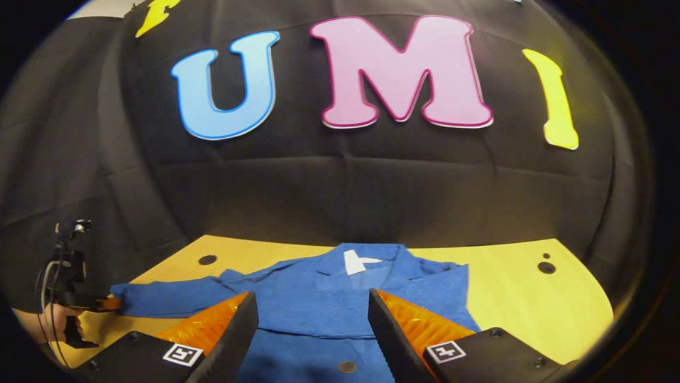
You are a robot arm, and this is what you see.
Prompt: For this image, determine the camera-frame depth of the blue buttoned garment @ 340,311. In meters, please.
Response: 0.337 meters.

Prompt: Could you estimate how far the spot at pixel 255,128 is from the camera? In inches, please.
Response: Somewhere near 19.7 inches.

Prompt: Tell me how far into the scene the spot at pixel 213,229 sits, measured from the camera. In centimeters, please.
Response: The depth is 66.6 centimeters.

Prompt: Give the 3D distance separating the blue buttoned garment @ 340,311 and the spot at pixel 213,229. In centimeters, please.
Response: My estimate is 53.3 centimeters.

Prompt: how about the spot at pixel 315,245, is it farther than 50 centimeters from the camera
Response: Yes.

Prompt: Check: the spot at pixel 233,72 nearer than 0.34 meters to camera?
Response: No.

